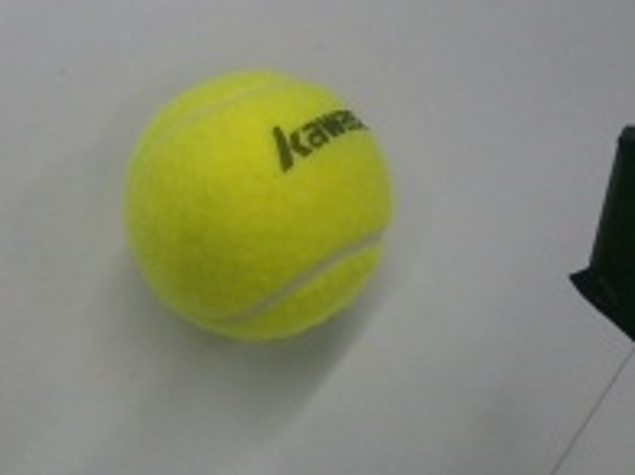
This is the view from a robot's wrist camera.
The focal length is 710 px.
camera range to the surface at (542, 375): 8 inches.
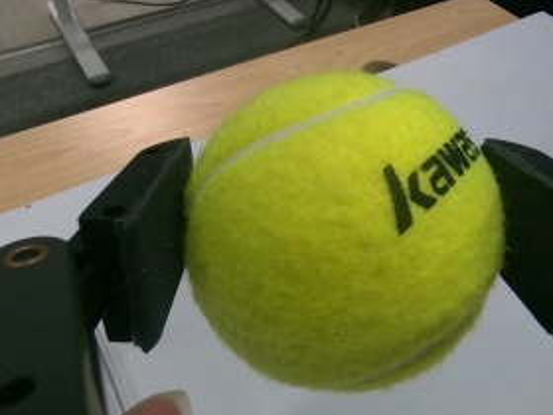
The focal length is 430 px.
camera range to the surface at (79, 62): 58 inches.
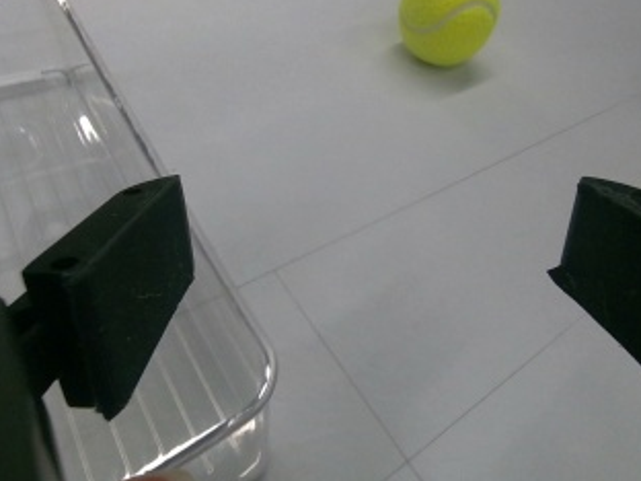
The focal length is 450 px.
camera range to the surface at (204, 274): 7 inches.
